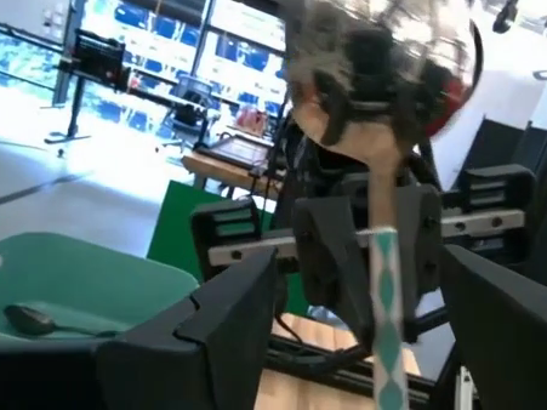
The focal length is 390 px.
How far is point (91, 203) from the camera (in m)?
3.015
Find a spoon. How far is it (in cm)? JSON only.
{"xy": [32, 323], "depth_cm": 54.9}
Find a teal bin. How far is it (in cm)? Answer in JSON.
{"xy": [102, 289], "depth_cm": 61.6}
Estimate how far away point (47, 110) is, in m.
4.272
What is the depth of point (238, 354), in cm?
7.3
